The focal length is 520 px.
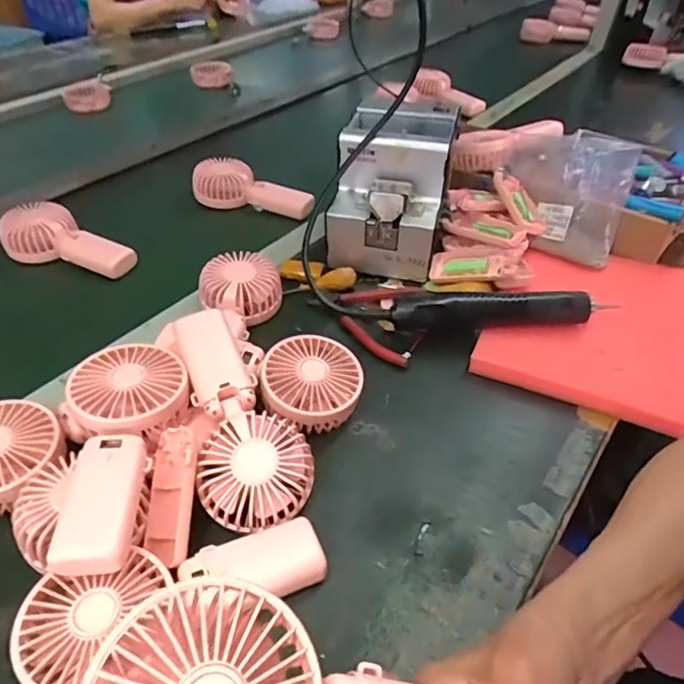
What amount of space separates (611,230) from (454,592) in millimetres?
425

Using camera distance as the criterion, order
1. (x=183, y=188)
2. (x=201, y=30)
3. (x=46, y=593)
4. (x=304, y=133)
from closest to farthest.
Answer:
(x=46, y=593) < (x=183, y=188) < (x=304, y=133) < (x=201, y=30)

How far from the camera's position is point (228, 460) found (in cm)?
37.9

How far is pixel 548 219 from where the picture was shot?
23.71 inches

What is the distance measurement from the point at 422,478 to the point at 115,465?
0.762ft

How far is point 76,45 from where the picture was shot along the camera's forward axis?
3.942 feet

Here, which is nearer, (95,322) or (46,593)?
(46,593)

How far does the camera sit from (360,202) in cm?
59.8

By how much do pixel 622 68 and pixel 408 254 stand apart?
919mm

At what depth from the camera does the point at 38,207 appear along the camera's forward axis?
653 mm

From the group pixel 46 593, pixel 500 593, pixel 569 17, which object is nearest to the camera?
pixel 46 593

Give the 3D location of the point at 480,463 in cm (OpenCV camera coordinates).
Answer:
(11.6, 10.1, 43.6)

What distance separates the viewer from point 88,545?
315 millimetres

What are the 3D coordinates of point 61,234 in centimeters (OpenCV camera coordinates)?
(-34.6, -13.2, 64.2)

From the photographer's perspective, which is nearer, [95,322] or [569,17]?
[95,322]

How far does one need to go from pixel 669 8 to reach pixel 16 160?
1.378 meters

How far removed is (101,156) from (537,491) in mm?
1075

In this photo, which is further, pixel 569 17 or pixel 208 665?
pixel 569 17

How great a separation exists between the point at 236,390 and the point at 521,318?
0.981 feet

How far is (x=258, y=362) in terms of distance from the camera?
465 mm

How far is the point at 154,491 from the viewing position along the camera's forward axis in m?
0.387

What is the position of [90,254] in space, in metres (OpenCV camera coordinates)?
(-0.303, -0.105, 0.627)

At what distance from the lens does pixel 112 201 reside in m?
0.877
